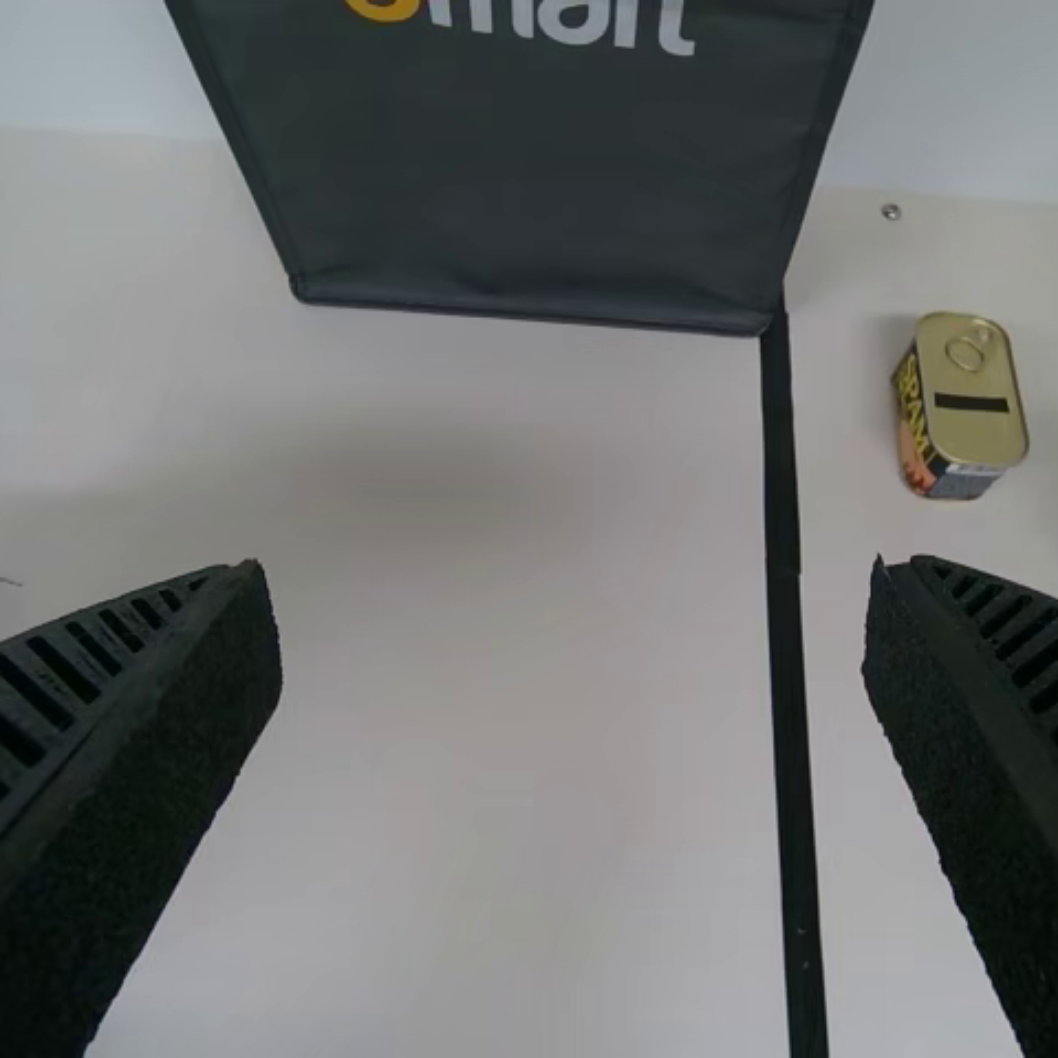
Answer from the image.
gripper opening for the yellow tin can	6.3 centimeters.
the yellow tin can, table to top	4.6 centimeters.
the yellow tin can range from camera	47.1 centimeters.
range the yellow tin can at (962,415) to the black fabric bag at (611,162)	22.9 centimeters.
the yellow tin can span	10.9 centimeters.
